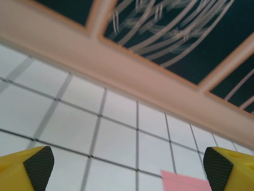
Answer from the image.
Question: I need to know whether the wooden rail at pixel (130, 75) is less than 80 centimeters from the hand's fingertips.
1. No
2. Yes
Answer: 2

